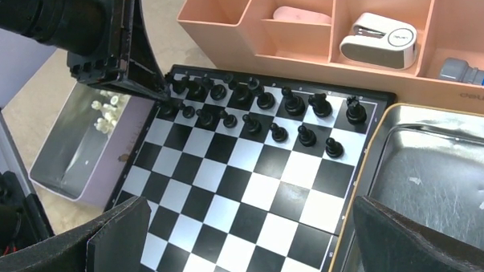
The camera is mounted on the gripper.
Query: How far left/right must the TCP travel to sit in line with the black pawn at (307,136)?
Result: 5.3 centimeters right
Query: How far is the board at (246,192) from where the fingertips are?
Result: 19.6 centimeters
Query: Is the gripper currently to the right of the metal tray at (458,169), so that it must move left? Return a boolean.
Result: False
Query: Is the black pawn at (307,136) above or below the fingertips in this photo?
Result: Above
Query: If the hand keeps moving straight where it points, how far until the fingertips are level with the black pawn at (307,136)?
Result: 14.7 centimeters
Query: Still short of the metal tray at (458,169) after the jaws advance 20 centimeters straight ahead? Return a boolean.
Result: False
